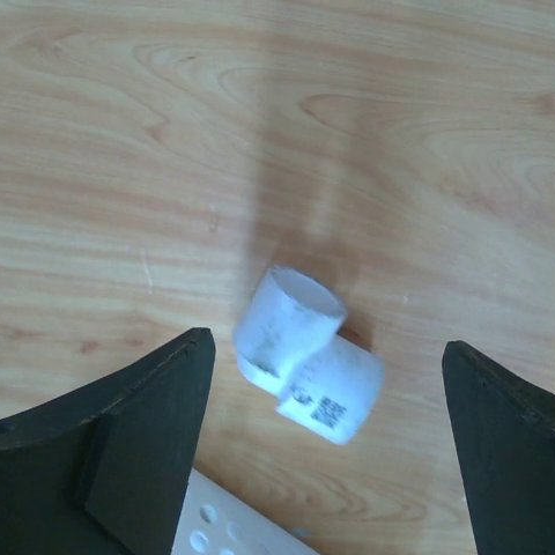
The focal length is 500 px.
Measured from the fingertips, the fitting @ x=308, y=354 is 2.6 cm away.
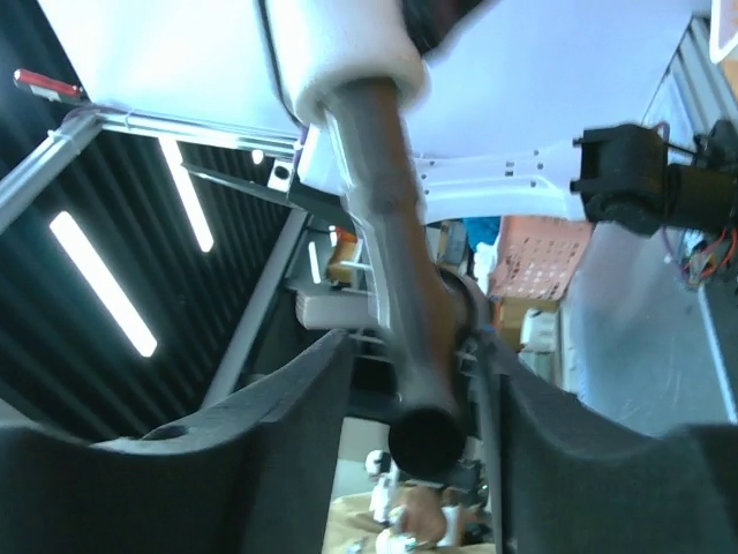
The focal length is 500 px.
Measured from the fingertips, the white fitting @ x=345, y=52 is 8.0 cm away.
